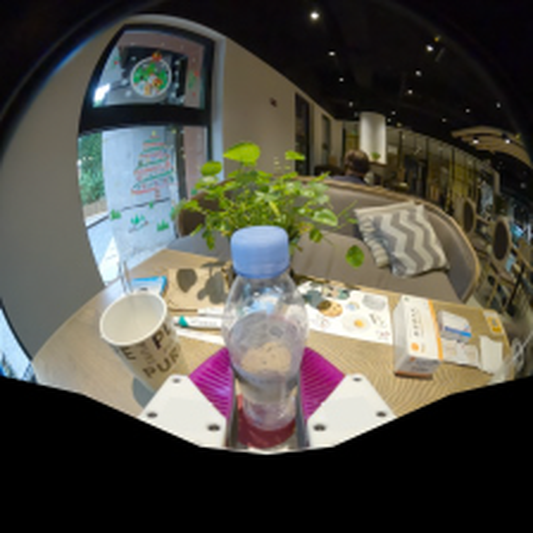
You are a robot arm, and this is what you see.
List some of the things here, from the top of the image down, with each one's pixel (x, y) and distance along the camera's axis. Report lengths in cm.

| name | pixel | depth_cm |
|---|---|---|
| grey chevron pillow | [408, 236] | 91.2 |
| blue small box | [155, 284] | 41.2 |
| white printed paper | [334, 310] | 38.9 |
| white marker pen | [186, 322] | 34.5 |
| white paper cup | [139, 327] | 22.9 |
| white cardboard box | [417, 343] | 23.5 |

